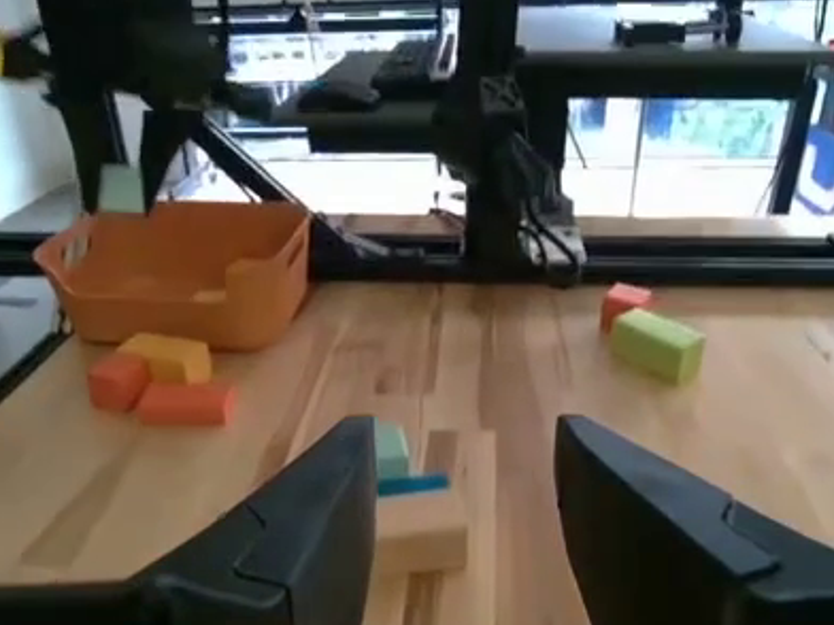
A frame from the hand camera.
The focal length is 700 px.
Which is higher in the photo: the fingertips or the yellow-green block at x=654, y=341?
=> In the photo, the yellow-green block at x=654, y=341 appears higher than the fingertips.
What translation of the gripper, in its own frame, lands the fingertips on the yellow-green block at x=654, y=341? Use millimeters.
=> Go 165 millimeters right, 132 millimeters down and 371 millimeters forward.
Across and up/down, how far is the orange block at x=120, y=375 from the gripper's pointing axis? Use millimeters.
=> Aligning the claw with the orange block at x=120, y=375 in the gripper frame takes 212 millimeters left and 145 millimeters down.
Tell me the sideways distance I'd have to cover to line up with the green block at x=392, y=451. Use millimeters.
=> For the green block at x=392, y=451: 21 millimeters left.
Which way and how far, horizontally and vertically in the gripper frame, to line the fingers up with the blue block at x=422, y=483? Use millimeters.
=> In the gripper's frame, pointing the fingers straight at the blue block at x=422, y=483 calls for a shift of 5 millimeters left and 161 millimeters down.
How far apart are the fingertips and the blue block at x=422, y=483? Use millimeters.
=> Roughly 283 millimeters.
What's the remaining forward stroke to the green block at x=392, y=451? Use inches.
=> Around 9.8 inches to go.
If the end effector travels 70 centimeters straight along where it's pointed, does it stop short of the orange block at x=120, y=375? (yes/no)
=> no
